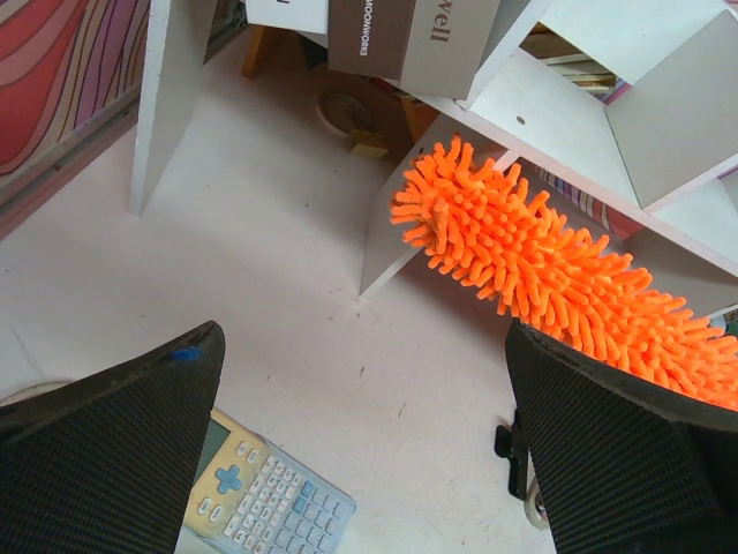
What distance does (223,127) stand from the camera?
0.53 meters

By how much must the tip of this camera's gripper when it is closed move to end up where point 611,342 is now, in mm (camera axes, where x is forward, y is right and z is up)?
(177, 178, -30)

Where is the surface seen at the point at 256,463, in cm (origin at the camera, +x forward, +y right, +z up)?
(35.4, -8.8, -14.6)

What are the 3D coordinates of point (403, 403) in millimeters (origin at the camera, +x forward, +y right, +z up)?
(462, 34, -129)

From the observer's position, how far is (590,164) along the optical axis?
35.8cm

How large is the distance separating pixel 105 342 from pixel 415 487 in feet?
0.98

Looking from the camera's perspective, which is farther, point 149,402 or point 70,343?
point 70,343

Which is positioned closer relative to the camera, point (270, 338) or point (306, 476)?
point (306, 476)

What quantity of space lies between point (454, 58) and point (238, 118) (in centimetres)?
36.5

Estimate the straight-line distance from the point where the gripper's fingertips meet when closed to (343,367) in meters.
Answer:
0.31

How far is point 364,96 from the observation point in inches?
27.31

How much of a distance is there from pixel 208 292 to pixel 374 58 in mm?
268

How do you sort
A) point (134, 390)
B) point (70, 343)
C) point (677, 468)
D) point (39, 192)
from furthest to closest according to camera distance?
point (39, 192) → point (70, 343) → point (134, 390) → point (677, 468)

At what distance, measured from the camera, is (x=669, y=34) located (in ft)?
1.24

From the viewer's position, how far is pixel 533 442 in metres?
0.12

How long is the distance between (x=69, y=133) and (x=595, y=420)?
1.844 feet

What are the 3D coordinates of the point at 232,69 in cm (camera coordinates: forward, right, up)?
(58.6, -17.8, 26.9)

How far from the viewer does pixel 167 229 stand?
43.3 cm

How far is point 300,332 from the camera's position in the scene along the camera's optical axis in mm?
446

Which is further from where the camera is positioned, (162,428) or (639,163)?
(639,163)

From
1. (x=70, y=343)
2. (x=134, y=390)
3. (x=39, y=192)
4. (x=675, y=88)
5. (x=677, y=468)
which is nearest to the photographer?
(x=677, y=468)

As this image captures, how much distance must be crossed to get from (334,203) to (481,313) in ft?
0.76

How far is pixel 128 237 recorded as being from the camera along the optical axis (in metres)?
0.41

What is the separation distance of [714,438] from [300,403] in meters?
0.38

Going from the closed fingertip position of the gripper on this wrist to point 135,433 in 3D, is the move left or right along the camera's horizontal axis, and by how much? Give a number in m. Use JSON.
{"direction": "left", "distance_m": 0.047}

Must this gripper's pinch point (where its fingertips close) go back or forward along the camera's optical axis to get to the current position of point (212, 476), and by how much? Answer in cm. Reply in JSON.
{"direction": "forward", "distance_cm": 18.6}

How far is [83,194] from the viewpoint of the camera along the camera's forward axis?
0.41m
